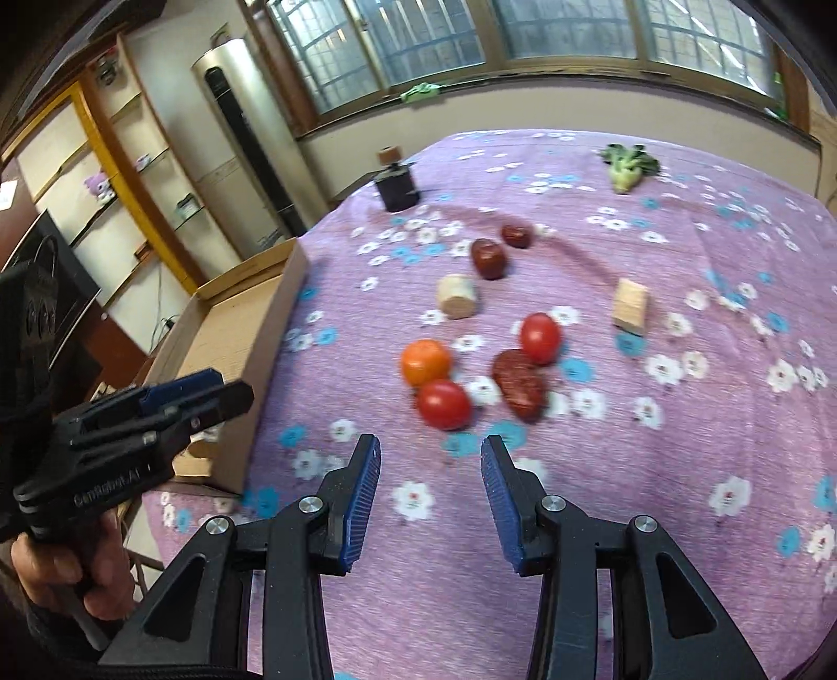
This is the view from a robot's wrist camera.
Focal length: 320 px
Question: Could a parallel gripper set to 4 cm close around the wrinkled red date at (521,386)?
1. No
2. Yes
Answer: 2

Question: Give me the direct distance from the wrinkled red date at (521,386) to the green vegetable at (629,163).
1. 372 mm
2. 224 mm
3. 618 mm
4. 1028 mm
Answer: 1

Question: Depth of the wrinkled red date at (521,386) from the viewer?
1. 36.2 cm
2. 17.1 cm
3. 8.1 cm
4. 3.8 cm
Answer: 2

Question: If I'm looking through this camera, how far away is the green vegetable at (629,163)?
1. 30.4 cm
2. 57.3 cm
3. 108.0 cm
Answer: 1

